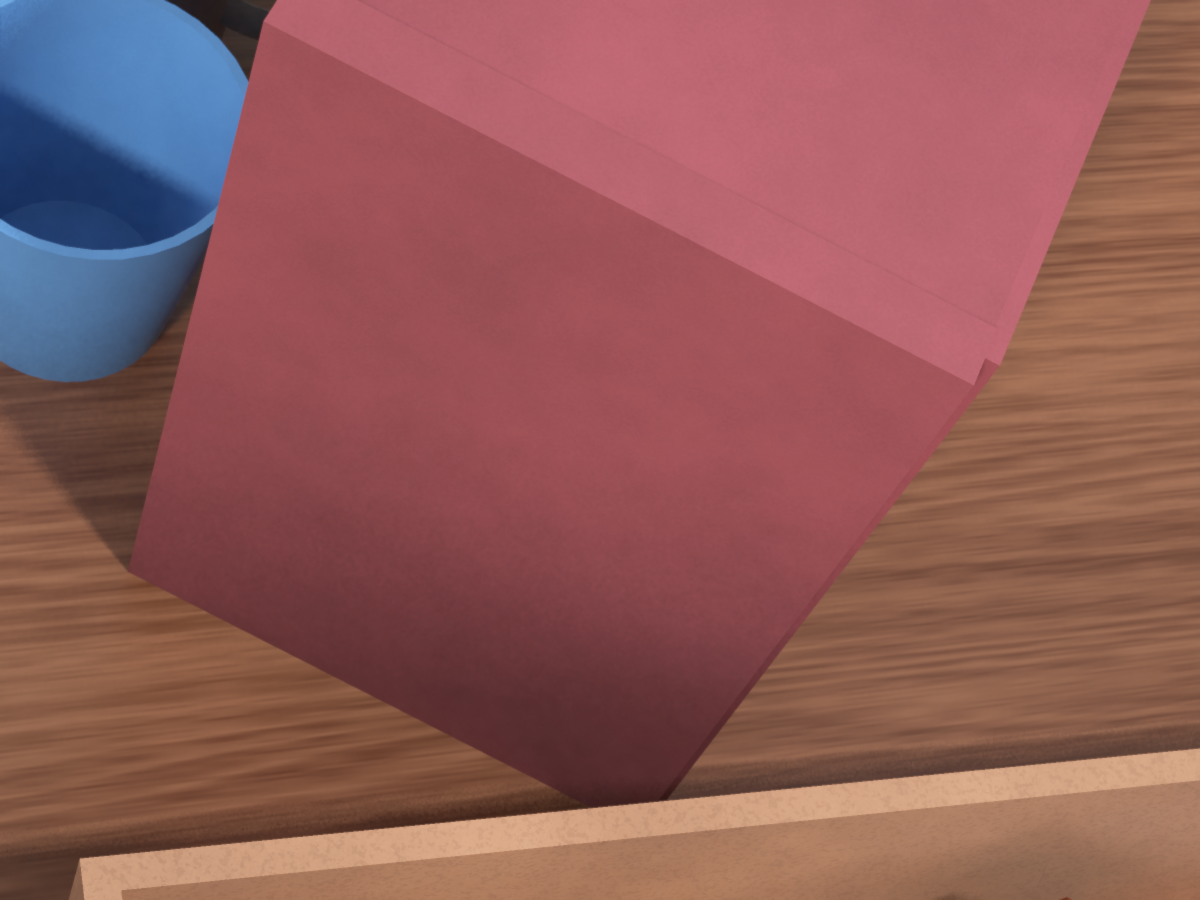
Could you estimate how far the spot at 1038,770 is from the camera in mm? Somewhere near 720 millimeters.
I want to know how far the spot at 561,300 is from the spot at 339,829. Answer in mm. Around 233 millimeters, point to point.
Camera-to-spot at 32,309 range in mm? Around 787 millimeters.
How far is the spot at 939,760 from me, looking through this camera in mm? It's about 851 millimeters away.
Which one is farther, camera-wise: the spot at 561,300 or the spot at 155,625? The spot at 155,625 is the farther one.
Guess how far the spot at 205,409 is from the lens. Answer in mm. About 720 millimeters from the camera.
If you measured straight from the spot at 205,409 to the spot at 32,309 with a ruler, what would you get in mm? Just about 93 millimeters.
